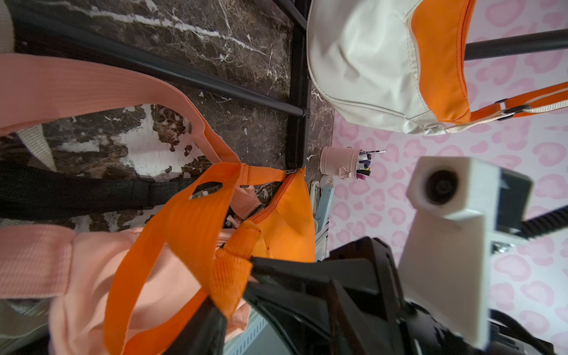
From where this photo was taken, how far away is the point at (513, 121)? ~52.8 centimeters
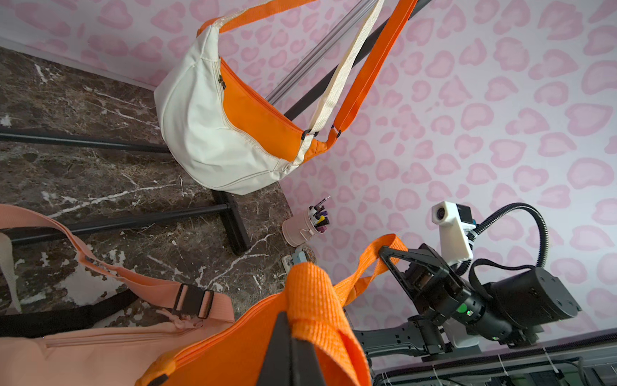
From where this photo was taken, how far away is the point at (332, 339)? ~7.8 centimeters
